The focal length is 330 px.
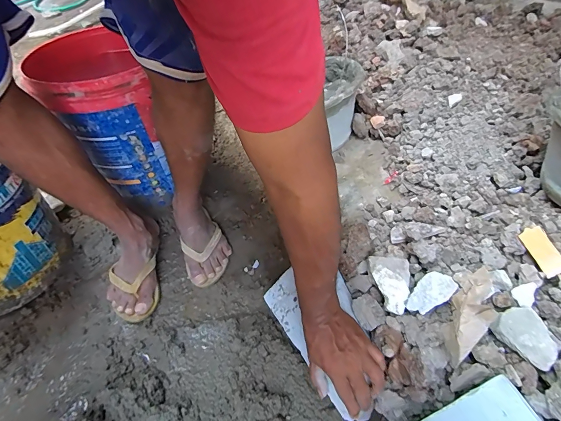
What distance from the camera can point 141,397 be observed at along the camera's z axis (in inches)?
20.86

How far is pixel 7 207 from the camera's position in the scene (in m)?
0.627

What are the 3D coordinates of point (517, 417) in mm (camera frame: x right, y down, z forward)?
(274, 239, 370)

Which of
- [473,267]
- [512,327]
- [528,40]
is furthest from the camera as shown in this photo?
[528,40]

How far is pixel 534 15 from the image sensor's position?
43.95 inches

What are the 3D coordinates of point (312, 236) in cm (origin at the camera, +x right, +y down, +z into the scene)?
(3.6, 2.9, 35.9)

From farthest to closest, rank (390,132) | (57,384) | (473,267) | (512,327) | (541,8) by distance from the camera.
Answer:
(541,8), (390,132), (57,384), (473,267), (512,327)

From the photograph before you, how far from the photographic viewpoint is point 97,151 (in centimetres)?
72.0

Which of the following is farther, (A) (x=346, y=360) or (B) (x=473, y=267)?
(B) (x=473, y=267)

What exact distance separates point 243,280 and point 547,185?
0.602 metres

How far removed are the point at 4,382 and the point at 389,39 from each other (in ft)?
4.149

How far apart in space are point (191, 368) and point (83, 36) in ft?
2.442

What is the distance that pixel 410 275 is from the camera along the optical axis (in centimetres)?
53.3

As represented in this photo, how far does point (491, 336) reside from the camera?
0.472 metres

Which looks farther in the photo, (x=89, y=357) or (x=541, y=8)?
(x=541, y=8)

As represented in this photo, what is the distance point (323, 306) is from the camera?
0.477 m

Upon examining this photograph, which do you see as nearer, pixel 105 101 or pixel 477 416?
pixel 477 416

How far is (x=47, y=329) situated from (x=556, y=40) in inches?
61.04

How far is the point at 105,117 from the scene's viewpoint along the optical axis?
0.663 meters

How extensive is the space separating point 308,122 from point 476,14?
1.291 m

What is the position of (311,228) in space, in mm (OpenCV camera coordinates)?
(34, 20, 351)

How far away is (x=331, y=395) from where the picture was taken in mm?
495

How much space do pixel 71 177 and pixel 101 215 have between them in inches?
4.17
